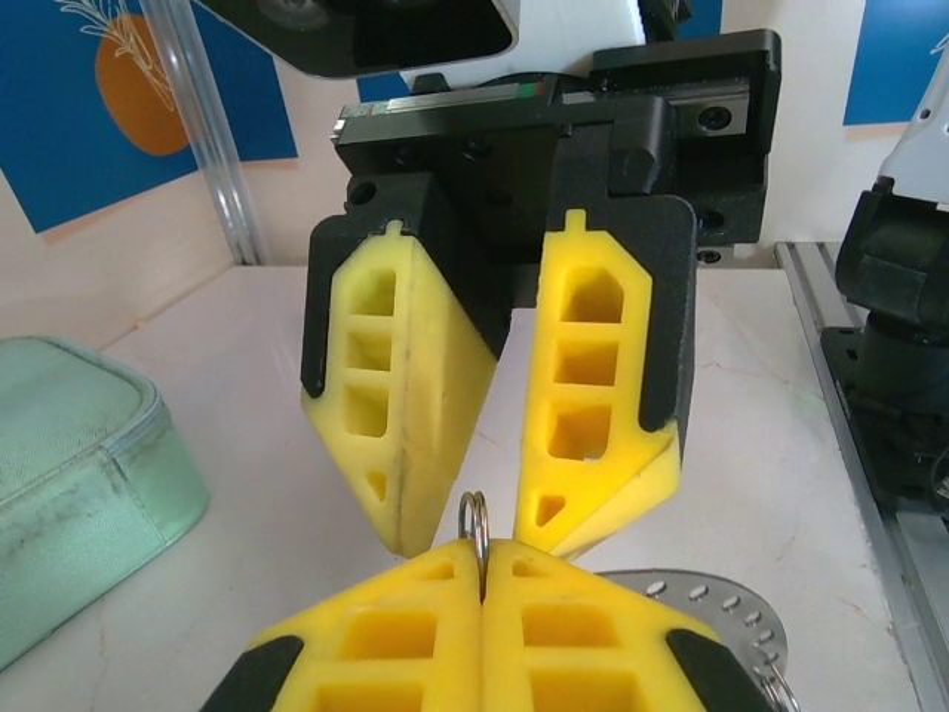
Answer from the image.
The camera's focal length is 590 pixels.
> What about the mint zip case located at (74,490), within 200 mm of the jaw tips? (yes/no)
no
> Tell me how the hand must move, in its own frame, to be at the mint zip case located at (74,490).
left 220 mm / down 130 mm / forward 180 mm
